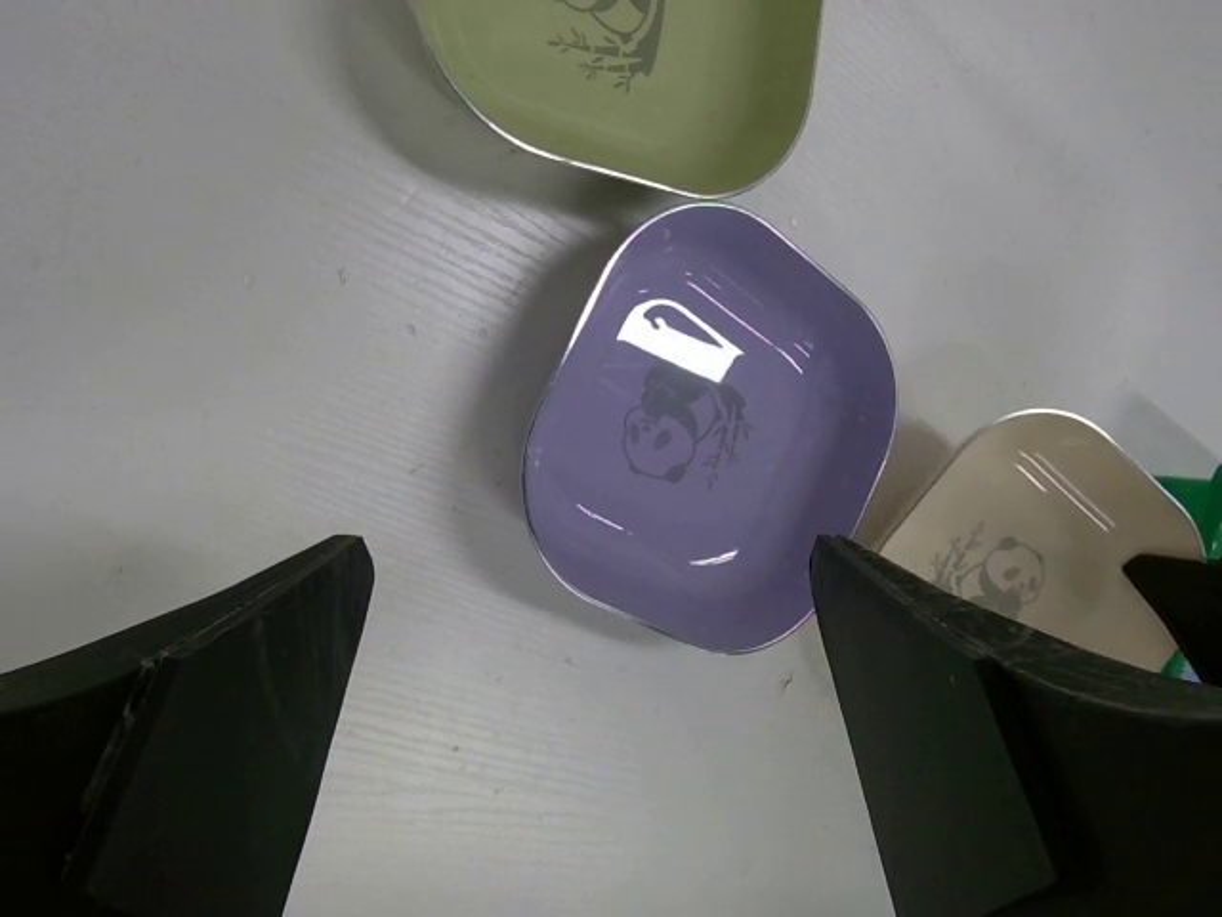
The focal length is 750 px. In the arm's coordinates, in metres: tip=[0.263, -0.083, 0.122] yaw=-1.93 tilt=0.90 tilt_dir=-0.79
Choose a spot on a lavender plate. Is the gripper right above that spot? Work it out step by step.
Lavender plate: at (715, 428)
Going straight down, the gripper lands at: (440, 489)
Gap right in the picture: about 0.110 m
Gap up in the picture: about 0.018 m
Picture right, in the arm's axes = (cos(yaw), sin(yaw)) = (cos(-1.93), sin(-1.93)) = (-0.352, -0.936)
Picture up, in the arm's axes = (-sin(yaw), cos(yaw)) = (0.936, -0.352)
Move = gap right * picture right + gap up * picture up = 0.110 * (-0.352, -0.936) + 0.018 * (0.936, -0.352) = (-0.022, -0.109) m
New position = tip + move = (0.263, -0.083) + (-0.022, -0.109) = (0.241, -0.192) m
Length of the move = sqrt((-0.022)^2 + (-0.109)^2) = 0.111 m
Lined up (within 0.02 m)? 0.111 >= 0.02, so no
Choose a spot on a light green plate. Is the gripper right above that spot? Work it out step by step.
Light green plate: at (680, 96)
Going straight down, the gripper lands at: (440, 489)
Gap right in the picture: about 0.091 m
Gap up in the picture: about 0.140 m
Picture right, in the arm's axes = (cos(yaw), sin(yaw)) = (cos(-1.93), sin(-1.93)) = (-0.352, -0.936)
Picture up, in the arm's axes = (-sin(yaw), cos(yaw)) = (0.936, -0.352)
Move = gap right * picture right + gap up * picture up = 0.091 * (-0.352, -0.936) + 0.140 * (0.936, -0.352) = (0.099, -0.134) m
New position = tip + move = (0.263, -0.083) + (0.099, -0.134) = (0.362, -0.217) m
Length of the move = sqrt(0.099^2 + (-0.134)^2) = 0.167 m
Lined up (within 0.02 m)? 0.167 >= 0.02, so no
